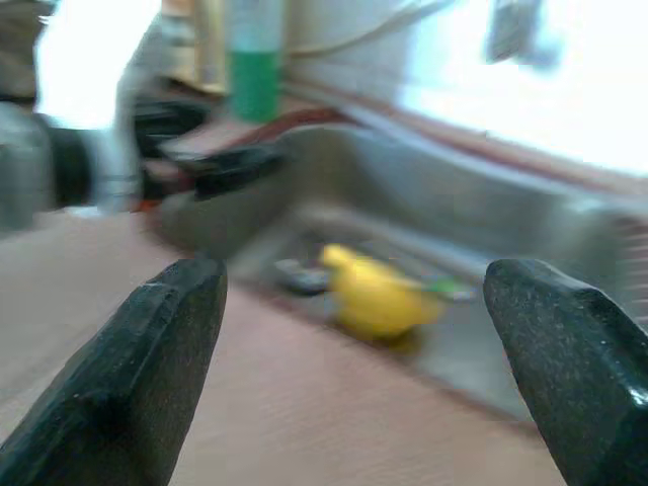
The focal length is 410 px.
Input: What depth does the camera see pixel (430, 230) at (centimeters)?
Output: Around 54.6 centimeters.
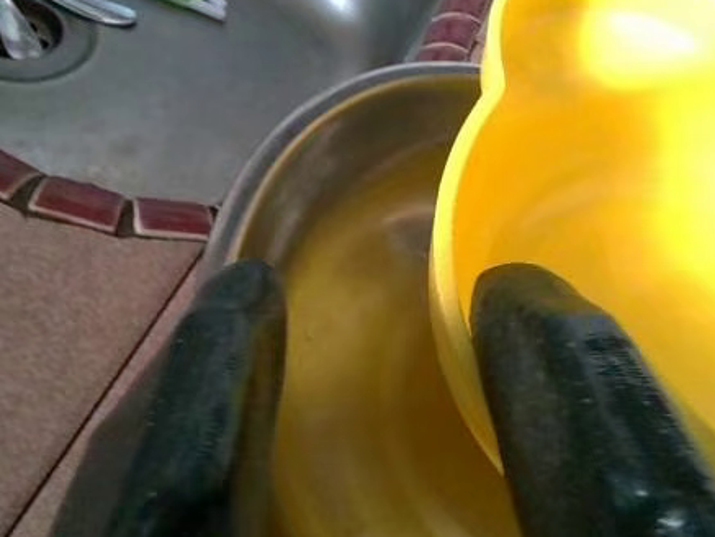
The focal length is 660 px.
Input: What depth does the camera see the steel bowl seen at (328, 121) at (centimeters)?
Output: Around 12.7 centimeters.
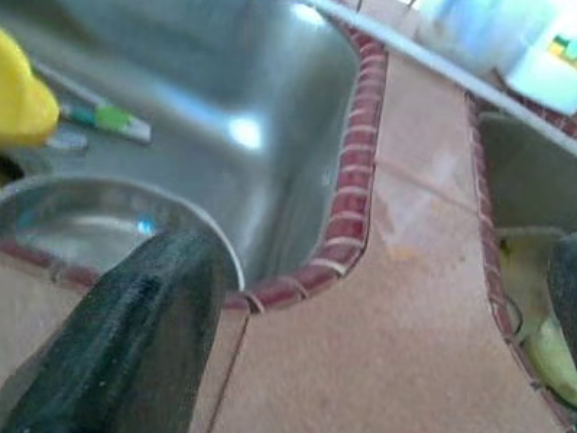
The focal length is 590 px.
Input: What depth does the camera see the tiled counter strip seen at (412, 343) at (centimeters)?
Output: Around 20.9 centimeters.
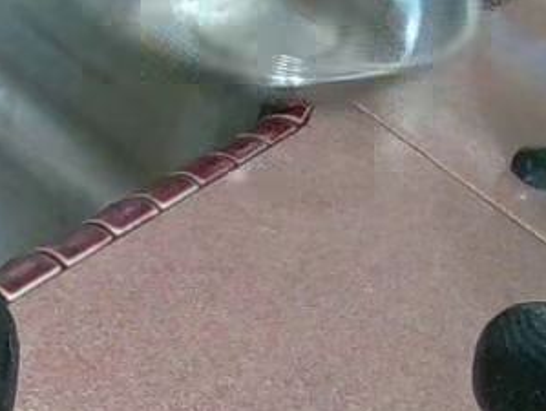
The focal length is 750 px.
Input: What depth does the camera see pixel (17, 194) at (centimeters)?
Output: Around 41.1 centimeters.
